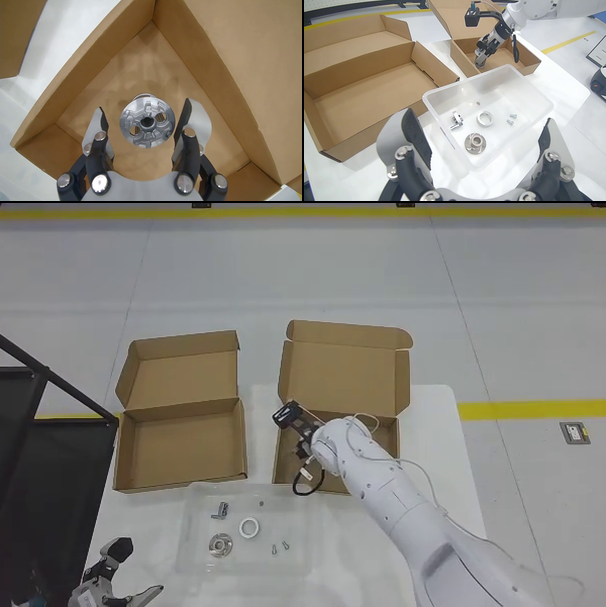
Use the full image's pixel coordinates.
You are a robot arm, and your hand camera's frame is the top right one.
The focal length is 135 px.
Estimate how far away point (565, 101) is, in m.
0.562
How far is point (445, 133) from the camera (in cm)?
26.7
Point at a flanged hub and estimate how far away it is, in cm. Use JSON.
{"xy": [474, 142], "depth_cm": 35.9}
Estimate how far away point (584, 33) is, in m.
3.408
